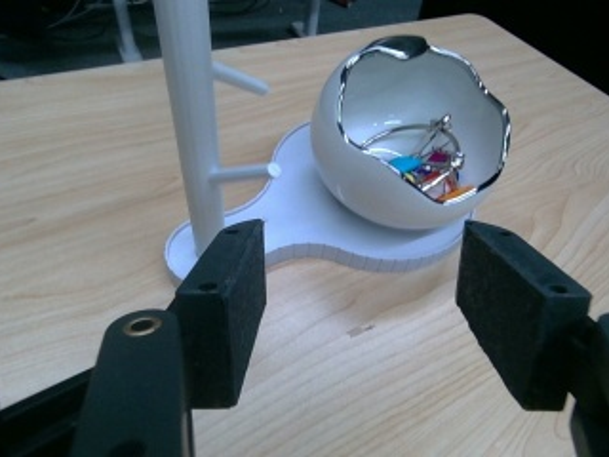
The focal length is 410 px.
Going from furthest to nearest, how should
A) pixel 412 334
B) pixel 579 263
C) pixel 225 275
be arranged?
pixel 579 263
pixel 412 334
pixel 225 275

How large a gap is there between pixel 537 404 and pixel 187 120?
16.9 centimetres

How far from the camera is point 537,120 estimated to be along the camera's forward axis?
44.4 centimetres

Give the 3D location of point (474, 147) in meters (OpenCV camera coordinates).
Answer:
(0.124, -0.059, 0.296)

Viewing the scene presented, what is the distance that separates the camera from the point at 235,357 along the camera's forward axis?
78mm

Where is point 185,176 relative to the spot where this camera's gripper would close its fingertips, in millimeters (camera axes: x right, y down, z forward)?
(-76, -35, 103)

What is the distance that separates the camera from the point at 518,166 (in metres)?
0.388

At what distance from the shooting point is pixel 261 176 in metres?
0.190

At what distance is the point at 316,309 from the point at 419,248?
8.7cm

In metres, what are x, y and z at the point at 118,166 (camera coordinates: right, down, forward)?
(-0.145, -0.049, 0.331)

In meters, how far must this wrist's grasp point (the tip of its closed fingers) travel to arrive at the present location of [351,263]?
0.178

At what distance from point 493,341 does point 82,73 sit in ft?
1.443

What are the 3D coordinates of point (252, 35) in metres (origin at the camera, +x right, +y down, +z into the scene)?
(-0.229, -0.852, 1.828)

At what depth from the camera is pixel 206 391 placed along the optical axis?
0.078 m

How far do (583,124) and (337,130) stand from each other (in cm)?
36.6

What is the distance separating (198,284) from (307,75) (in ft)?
1.353

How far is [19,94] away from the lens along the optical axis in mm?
371

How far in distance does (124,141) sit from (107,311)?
158mm

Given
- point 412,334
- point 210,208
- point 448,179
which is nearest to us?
point 210,208

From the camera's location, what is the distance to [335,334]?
0.259 meters

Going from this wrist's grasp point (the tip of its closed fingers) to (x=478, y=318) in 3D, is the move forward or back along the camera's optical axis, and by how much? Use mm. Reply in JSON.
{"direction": "back", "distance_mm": 20}

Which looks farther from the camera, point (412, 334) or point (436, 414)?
point (412, 334)

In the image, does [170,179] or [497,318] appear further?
[170,179]

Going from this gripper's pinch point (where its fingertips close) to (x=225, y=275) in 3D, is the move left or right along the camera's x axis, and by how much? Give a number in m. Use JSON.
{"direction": "left", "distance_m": 0.030}

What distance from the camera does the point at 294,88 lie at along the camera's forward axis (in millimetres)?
429

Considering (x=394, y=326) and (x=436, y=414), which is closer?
(x=436, y=414)

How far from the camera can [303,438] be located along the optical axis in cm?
21.8
